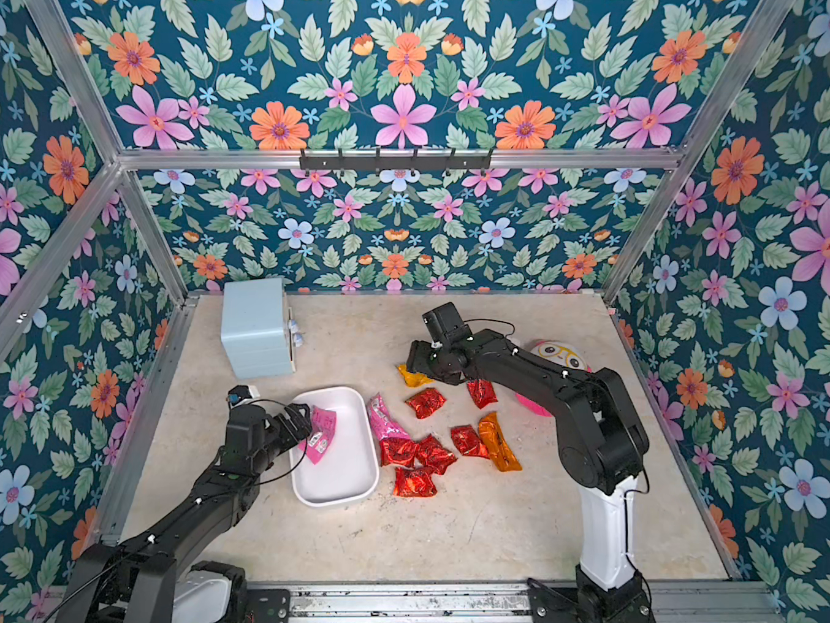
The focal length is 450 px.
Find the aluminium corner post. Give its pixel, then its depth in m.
(711, 129), 0.884 m
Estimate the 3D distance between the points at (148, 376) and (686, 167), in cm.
131.7
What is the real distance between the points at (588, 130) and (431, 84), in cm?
34.4
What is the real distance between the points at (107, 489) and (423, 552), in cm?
66.4
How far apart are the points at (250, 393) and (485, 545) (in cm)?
51.6
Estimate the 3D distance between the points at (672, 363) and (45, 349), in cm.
127.8
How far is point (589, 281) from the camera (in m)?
1.248
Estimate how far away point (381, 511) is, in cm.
86.7
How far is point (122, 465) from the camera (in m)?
0.975
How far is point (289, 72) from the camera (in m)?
0.829
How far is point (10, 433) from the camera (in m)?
0.712
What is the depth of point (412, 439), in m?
0.952
